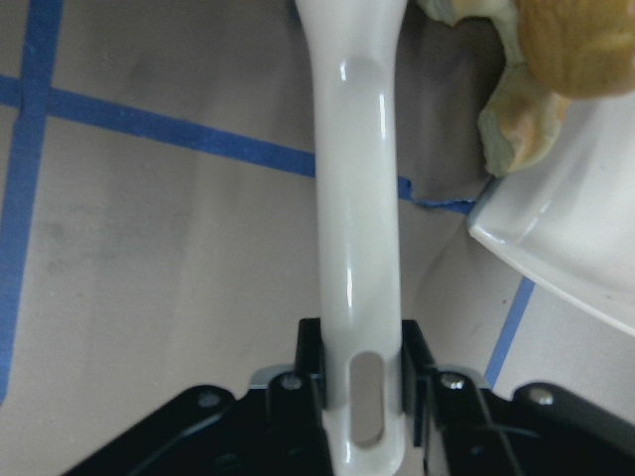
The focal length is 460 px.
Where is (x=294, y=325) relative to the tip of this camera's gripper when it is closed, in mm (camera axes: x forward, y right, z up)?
(56, -26, -3)

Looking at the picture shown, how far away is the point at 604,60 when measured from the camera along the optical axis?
13.7cm

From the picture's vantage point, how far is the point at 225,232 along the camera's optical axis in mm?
194

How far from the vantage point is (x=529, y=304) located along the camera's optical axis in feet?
0.827

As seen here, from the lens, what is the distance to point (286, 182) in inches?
7.67

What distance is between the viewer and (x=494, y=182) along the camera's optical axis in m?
0.223

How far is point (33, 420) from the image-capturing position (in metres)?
0.193

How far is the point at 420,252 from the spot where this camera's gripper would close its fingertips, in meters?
0.079

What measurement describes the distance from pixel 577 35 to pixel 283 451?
13.9cm

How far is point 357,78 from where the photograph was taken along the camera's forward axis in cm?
12.7

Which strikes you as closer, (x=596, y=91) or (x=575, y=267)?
(x=596, y=91)

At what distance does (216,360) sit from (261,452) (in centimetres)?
13.3

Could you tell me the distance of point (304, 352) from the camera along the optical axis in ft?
0.440

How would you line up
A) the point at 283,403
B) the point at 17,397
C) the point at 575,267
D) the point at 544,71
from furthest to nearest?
the point at 575,267 > the point at 17,397 > the point at 544,71 > the point at 283,403

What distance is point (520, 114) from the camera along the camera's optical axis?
19.4 cm

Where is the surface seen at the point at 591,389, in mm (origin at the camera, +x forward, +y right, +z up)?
(286, 165, -94)

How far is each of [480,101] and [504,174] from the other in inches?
1.38

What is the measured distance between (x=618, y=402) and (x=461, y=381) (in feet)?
0.820

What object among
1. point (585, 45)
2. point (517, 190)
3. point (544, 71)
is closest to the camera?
point (585, 45)

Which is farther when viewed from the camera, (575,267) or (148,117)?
(575,267)

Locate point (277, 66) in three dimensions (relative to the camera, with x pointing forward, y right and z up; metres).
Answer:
(0.181, -0.019, 0.066)

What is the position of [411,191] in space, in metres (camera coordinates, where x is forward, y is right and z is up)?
(0.213, 0.039, 0.021)

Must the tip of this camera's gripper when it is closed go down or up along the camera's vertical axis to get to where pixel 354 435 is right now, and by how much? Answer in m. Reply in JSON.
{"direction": "down", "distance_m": 0.018}

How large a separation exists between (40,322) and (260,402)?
12.3 cm

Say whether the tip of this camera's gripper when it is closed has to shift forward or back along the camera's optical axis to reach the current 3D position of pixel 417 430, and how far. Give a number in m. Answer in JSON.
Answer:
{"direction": "back", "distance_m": 0.035}

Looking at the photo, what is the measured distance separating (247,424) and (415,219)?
14.0cm

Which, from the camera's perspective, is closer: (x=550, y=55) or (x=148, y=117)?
(x=550, y=55)
